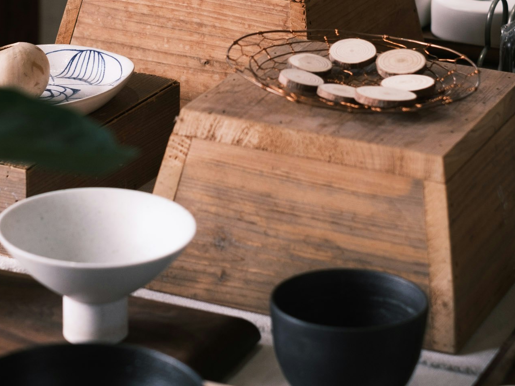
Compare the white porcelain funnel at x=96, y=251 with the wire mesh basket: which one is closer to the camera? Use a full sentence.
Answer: For the white porcelain funnel at x=96, y=251 versus the wire mesh basket, closer to the camera is the white porcelain funnel.
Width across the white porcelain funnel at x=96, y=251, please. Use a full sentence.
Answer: The span of the white porcelain funnel at x=96, y=251 from edge to edge is 0.14 m.
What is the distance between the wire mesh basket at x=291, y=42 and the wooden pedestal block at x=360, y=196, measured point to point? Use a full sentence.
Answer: As the crow flies, the wire mesh basket at x=291, y=42 to the wooden pedestal block at x=360, y=196 is 0.27 m.
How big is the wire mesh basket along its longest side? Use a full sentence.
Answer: The true length of the wire mesh basket, not its pixel size, is 0.23 m.
